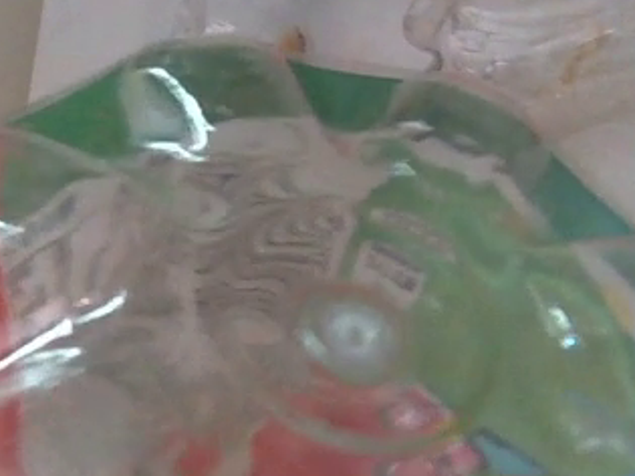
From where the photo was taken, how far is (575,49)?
216 mm

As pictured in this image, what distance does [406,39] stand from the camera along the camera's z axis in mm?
322

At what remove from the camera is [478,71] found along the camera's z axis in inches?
9.13

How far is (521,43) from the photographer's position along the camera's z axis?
22.2 cm

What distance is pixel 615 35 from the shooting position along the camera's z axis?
0.209 meters

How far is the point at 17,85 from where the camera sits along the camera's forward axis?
2.329 feet

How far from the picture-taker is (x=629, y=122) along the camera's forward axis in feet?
0.779

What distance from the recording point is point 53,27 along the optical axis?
24.94 inches

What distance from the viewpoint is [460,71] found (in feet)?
0.777
